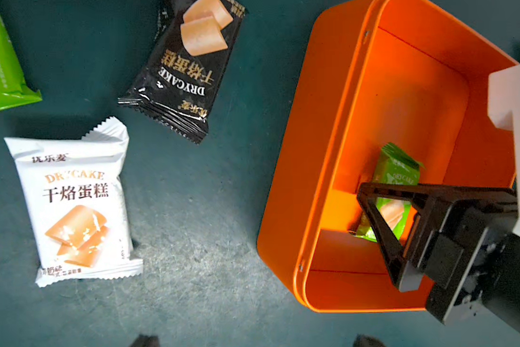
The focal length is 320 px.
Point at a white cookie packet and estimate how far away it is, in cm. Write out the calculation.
Position in the image: (67, 171)
Edge pixels: (67, 140), (94, 277)
Span in pixels = sqrt((94 - 67)**2 + (277 - 140)**2) = 140 px
True span ~ 7.0 cm
Distance = focal length * true span / span in pixels = 320 * 7.0 / 140 = 16.0 cm
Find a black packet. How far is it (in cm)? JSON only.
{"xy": [172, 92], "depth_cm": 17.1}
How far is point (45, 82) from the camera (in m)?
0.160
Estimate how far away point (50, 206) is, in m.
0.159
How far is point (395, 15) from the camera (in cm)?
20.7
